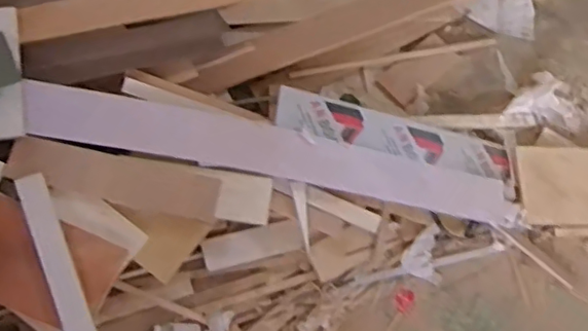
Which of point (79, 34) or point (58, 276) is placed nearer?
point (58, 276)

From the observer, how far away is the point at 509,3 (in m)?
1.732

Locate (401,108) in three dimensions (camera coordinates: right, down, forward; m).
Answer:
(0.295, -0.157, 1.628)

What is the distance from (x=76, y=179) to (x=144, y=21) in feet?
1.372

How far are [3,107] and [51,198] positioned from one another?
0.698ft

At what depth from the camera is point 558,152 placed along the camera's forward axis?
5.262 feet

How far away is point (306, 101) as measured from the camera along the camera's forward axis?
1447 millimetres

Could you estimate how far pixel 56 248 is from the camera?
1247mm

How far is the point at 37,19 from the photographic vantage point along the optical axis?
1.385 meters

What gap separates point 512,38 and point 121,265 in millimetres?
1211

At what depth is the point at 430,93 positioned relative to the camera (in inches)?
64.44

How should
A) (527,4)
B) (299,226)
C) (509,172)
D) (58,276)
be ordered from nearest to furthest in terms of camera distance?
(58,276) → (299,226) → (509,172) → (527,4)

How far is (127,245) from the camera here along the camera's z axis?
1270 mm

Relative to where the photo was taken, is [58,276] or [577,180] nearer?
[58,276]

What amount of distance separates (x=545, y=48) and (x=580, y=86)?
15.7 cm

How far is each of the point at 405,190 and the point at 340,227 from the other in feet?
0.628

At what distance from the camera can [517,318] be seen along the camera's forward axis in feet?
4.710

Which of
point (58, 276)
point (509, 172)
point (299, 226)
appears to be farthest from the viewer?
point (509, 172)

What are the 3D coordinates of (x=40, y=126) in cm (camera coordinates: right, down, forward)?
(-53.2, -8.1, 129.2)

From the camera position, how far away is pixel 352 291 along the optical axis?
56.74 inches

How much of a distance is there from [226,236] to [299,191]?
0.642 ft

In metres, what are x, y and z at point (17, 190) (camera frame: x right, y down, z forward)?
(-0.555, 0.050, 1.244)

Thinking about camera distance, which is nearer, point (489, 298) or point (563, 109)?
point (489, 298)
